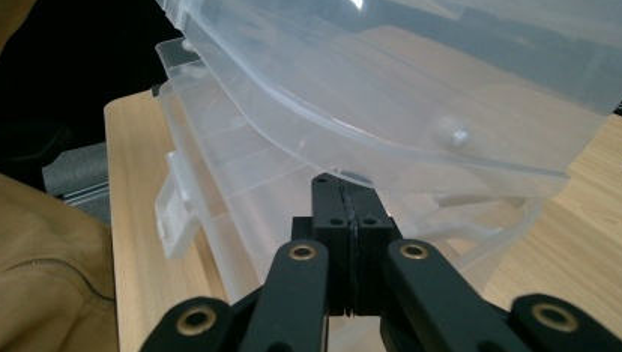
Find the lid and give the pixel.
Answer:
(415,77)

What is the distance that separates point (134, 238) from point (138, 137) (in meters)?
0.192

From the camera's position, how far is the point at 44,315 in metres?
0.228

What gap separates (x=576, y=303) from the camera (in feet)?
0.798

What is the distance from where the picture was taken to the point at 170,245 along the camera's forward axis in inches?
9.65

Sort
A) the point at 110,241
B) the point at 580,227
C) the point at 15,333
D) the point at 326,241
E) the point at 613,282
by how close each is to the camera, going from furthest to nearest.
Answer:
the point at 110,241 > the point at 580,227 > the point at 613,282 > the point at 15,333 > the point at 326,241

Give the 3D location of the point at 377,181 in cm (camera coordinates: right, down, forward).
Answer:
(2.2, 0.2, 10.6)

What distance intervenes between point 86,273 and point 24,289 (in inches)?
2.36

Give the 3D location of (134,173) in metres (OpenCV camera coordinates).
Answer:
(-0.220, -0.003, 0.405)

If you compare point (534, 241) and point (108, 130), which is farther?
point (108, 130)

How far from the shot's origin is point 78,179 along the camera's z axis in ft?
4.604

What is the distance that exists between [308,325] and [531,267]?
0.945ft

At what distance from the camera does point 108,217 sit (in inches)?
48.68

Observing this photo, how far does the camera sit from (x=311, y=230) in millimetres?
87

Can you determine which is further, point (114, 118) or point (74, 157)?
point (74, 157)

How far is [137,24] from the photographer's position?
1009 mm

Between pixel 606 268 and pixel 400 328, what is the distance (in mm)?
297

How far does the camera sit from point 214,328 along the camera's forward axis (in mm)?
52
